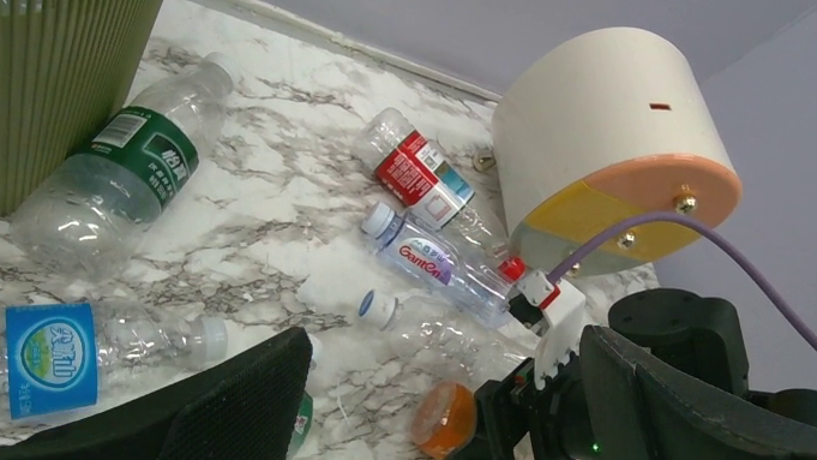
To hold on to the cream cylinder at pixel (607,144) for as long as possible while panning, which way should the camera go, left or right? right
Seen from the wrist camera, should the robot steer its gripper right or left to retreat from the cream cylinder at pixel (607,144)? left
